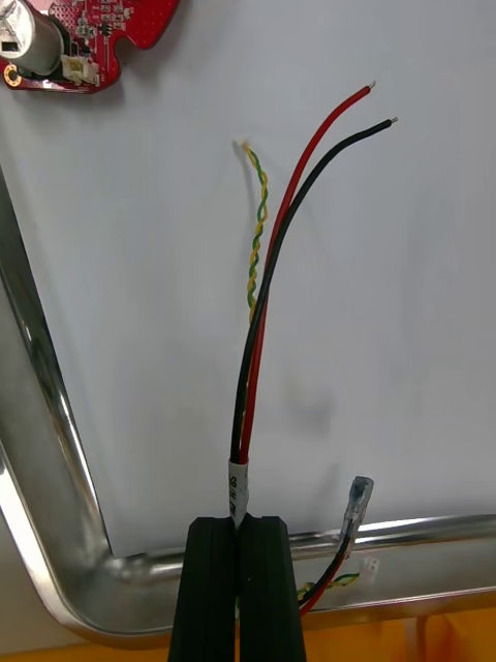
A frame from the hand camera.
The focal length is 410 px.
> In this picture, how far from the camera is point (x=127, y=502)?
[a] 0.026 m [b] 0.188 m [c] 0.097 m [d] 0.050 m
b
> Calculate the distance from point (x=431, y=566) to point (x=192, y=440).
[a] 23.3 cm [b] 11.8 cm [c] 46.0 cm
b
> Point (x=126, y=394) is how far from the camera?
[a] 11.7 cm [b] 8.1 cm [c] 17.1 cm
c
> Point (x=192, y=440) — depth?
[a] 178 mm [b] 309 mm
a
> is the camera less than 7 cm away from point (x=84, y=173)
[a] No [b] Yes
a
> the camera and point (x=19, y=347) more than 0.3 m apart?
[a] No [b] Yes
a
